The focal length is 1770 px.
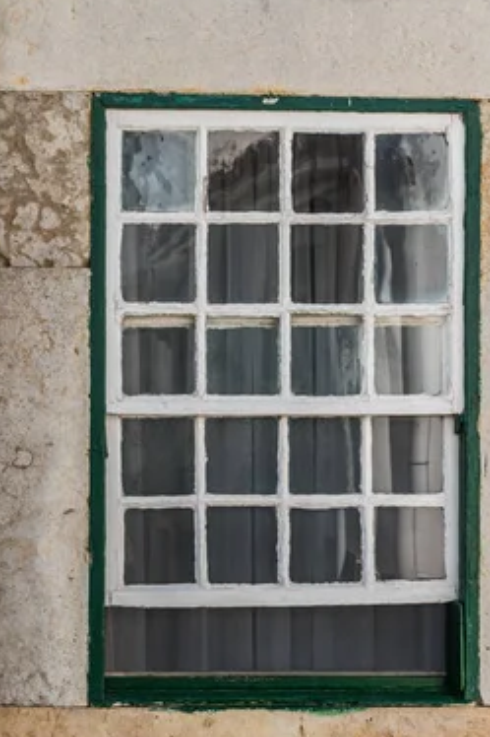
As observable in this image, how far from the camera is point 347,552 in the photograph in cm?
504

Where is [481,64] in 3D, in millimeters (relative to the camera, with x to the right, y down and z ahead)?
(664, -855, 5006)

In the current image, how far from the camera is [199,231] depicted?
5.01 meters

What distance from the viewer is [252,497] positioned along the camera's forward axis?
501cm

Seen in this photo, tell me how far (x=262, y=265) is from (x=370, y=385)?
46 cm

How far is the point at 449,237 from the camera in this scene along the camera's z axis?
5.03 meters

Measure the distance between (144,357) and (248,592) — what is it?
2.38ft

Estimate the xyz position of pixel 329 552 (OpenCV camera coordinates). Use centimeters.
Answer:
(24, 53, 504)

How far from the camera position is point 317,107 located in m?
4.98

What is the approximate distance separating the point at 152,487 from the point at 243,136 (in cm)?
103

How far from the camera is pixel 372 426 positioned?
5.04 m

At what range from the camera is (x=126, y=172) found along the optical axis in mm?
5011

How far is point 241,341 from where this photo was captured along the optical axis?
16.5 ft

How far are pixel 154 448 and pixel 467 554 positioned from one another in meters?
0.93

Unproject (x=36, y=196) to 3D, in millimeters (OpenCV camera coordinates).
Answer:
(-578, -477, 4895)

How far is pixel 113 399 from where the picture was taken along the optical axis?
195 inches

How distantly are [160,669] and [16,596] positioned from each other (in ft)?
1.54

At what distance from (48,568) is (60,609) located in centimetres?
12
